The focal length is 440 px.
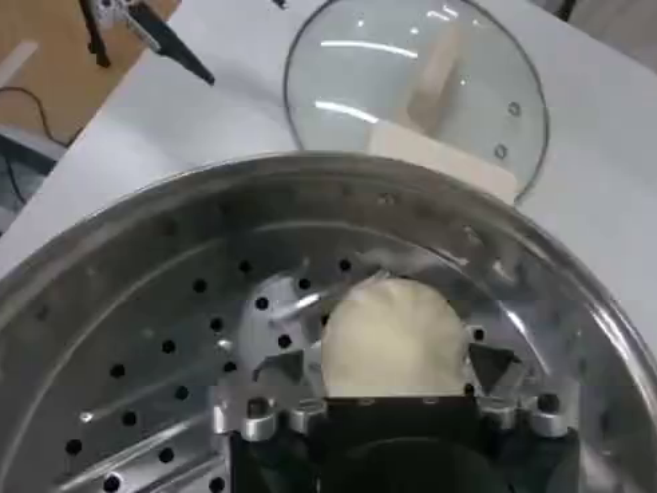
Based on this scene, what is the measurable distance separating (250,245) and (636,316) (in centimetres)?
39.2

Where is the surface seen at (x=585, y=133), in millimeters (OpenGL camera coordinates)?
(284, 125, -458)

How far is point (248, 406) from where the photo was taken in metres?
0.127

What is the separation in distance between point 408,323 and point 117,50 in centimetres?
133.7

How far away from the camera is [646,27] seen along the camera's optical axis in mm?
783

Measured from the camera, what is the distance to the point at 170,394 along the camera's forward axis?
0.214 meters

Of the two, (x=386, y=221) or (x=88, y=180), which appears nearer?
(x=386, y=221)

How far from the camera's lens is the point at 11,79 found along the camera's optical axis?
118.6cm

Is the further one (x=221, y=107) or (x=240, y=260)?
(x=221, y=107)

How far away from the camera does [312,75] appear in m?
0.441

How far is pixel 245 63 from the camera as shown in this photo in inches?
17.44

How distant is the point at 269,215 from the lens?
22.7cm

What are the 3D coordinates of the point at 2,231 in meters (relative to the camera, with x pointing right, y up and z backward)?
(-0.560, 0.026, -0.796)

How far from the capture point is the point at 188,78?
43.2 centimetres

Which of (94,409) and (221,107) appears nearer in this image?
(94,409)

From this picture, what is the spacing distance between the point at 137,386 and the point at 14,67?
132.6cm

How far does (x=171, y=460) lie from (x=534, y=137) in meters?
0.430
